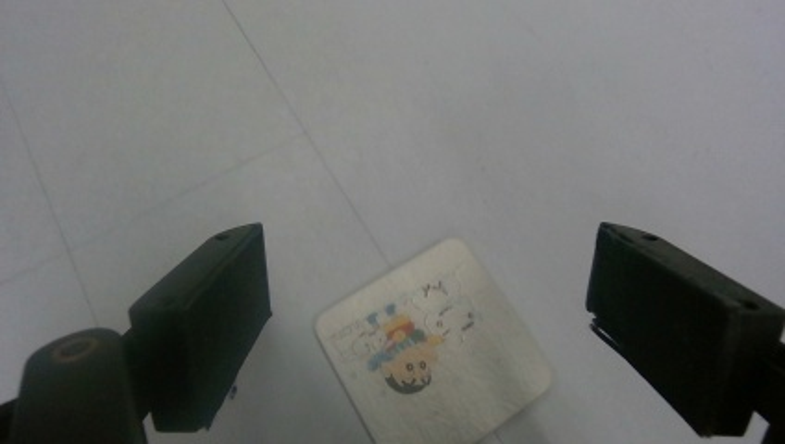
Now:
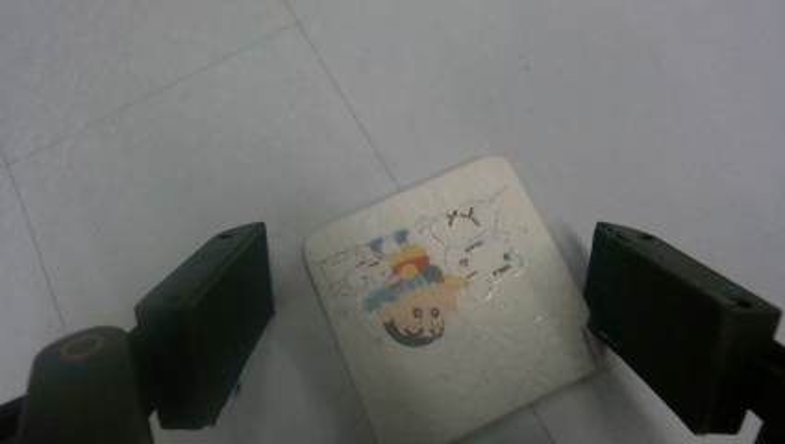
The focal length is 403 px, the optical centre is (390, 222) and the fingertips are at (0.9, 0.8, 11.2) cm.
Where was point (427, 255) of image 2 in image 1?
[411, 321]
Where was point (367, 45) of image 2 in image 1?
[361, 150]
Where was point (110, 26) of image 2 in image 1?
[153, 135]
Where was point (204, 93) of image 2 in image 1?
[232, 189]
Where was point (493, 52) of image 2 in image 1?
[457, 156]
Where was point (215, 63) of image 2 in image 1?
[240, 165]
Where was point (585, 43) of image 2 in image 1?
[526, 148]
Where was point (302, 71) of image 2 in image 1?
[310, 171]
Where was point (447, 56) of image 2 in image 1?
[422, 159]
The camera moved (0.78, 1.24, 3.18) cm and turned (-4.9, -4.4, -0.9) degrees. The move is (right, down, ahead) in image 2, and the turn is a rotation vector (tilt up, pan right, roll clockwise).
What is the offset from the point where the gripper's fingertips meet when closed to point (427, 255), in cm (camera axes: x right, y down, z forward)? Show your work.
In image 1: (411, 321)
Lens distortion: small
Without the rotation = (411, 321) rotated by (4.9, 4.4, 0.9) degrees = (440, 286)
Shift in y = 286 - 255 = 31 px
Pixels from centre = 286 - 222 = 64 px
Depth = (focal length * move down - pixels from centre * move ahead) / shift = (403 * 1.24 - 64 * 3.18) / 31 = (499.72 - 203.52) / 31 = 296.2 / 31 = 9.6 cm
Right of the camera = (x - centre x) * depth / focal length = (427 - 390) * 9.6 / 403 = 0.9 cm
Down from the camera = (y - centre y) * depth / focal length = (255 - 222) * 9.6 / 403 = 0.8 cm
Offset = (right, down, depth) - fingertips = (0.9, 0.8, 9.6) - (0.9, 0.8, 11.2) = (0.0, 0.0, -1.6) cm
Between the fingers? yes
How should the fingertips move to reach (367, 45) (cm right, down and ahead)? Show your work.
In image 1: (361, 150)
Lens distortion: small
Without the rotation = (361, 150) rotated by (4.9, 4.4, 0.9) degrees = (393, 114)
Shift in y = 114 - 45 = 69 px
Pixels from centre = 114 - 222 = -108 px
Depth = (focal length * move down - pixels from centre * move ahead) / shift = (403 * 1.24 - (-108) * 3.18) / 69 = (499.72 - (-343.44)) / 69 = 843.16 / 69 = 12.2 cm
Right of the camera = (x - centre x) * depth / focal length = (367 - 390) * 12.2 / 403 = -0.7 cm
Down from the camera = (y - centre y) * depth / focal length = (45 - 222) * 12.2 / 403 = -5.4 cm
Offset = (right, down, depth) - fingertips = (-0.7, -5.4, 12.2) - (0.9, 0.8, 11.2) = (-1.6, -6.2, 1.0) cm
Between the fingers? no
